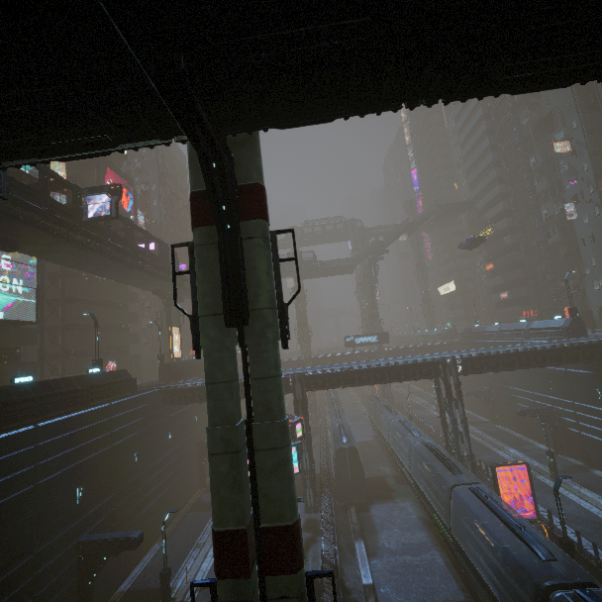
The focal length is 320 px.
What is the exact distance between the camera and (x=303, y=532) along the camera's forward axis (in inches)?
986

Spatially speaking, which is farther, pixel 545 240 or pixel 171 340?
pixel 545 240

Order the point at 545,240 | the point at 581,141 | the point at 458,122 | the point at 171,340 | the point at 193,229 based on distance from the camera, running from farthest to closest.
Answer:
the point at 458,122 > the point at 545,240 > the point at 581,141 > the point at 171,340 > the point at 193,229

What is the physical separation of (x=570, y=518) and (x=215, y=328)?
3030cm

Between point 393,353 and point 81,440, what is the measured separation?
48859 millimetres

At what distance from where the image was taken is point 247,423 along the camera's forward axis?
8.67 metres

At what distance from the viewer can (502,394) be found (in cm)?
4409

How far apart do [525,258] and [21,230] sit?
62628 millimetres

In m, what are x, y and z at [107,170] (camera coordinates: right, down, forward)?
(-24.77, -16.62, 39.81)

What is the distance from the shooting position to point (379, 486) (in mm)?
33563

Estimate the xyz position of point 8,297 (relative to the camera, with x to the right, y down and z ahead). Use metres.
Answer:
(-24.71, -0.30, 26.27)

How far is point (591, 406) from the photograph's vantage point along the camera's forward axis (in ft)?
97.7

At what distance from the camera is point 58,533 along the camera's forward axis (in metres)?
17.0

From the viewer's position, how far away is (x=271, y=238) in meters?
9.12

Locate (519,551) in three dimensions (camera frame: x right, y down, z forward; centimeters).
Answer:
(1067, 1230, 1585)

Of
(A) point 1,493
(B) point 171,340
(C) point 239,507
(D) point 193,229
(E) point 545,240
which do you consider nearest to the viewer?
(C) point 239,507

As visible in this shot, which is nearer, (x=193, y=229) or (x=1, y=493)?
(x=193, y=229)

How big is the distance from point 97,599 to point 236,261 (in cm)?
2446

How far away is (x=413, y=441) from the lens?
109ft

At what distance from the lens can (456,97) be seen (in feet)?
26.2

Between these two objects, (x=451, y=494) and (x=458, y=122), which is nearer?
(x=451, y=494)

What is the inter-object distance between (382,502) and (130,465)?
22.6 meters

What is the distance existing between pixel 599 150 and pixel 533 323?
79.9 ft
